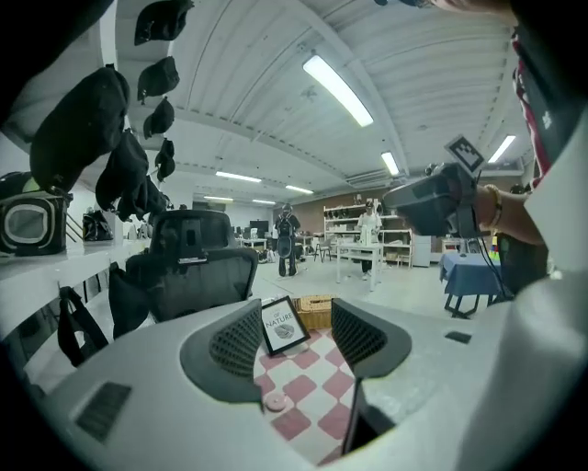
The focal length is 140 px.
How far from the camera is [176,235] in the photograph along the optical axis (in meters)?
0.363

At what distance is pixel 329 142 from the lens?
8.262ft

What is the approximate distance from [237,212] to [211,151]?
7.582ft

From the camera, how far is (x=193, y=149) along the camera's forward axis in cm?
233.7

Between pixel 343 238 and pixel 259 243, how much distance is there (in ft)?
9.608

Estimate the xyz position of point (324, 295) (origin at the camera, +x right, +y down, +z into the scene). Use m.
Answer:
(0.138, 0.306, 0.630)

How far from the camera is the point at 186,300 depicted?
409mm

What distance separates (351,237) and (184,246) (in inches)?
181.08

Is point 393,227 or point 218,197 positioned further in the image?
point 218,197

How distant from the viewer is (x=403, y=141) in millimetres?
2088

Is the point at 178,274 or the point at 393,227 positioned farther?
the point at 393,227

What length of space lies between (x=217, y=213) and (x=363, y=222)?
3189mm

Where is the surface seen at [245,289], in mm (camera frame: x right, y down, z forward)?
(-228, 257, 582)

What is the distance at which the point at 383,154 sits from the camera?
7.187 ft

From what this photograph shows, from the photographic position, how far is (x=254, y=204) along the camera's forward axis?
4910 mm

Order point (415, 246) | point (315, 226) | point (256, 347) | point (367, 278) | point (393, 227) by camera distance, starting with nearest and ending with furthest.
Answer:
point (256, 347), point (367, 278), point (415, 246), point (393, 227), point (315, 226)

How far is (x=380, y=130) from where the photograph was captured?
6.366 feet

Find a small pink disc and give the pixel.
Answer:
(277, 402)
